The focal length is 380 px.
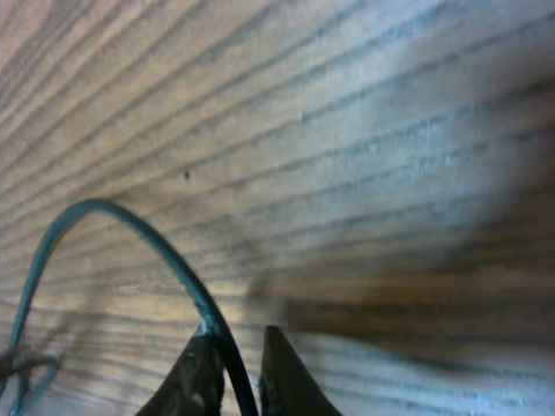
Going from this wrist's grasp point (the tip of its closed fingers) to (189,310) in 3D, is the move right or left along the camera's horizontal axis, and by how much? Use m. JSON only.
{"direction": "left", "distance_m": 0.021}

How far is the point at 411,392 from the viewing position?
0.307ft

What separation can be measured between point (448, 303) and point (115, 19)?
0.116m

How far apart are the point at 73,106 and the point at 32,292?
0.100 m

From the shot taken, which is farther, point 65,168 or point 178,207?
point 65,168

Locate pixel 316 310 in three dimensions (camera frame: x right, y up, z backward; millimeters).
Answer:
(10, -27, -100)

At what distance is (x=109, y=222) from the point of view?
0.427 ft

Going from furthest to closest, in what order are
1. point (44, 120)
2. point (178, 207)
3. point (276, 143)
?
point (44, 120), point (178, 207), point (276, 143)

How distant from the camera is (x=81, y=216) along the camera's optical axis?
13.7 cm

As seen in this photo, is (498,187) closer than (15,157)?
Yes

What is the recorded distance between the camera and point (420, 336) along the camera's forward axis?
0.291ft

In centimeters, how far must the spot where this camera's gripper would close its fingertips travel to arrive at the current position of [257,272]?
2.0

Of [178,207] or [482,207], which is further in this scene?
[178,207]

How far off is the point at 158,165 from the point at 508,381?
0.336 feet

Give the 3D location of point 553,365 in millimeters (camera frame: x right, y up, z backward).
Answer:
(54, -31, -78)

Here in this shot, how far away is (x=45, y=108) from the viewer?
13.1 centimetres

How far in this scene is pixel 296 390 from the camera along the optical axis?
0.064 meters

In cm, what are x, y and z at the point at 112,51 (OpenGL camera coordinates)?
(-5.0, 4.8, -10.9)

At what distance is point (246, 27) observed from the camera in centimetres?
8.8

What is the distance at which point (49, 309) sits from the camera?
166 millimetres

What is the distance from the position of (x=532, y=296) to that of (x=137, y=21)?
0.381ft

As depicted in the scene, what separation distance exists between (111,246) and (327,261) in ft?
0.271

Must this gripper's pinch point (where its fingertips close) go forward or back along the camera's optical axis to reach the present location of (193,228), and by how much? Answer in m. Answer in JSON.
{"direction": "forward", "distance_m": 0.018}

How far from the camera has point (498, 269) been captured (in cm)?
7.8

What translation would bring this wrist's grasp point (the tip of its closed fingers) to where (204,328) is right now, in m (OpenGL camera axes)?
(-0.016, -0.004, -0.024)

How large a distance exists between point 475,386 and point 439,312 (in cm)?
1.8

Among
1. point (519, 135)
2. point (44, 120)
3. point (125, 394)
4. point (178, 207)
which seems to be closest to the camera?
point (519, 135)
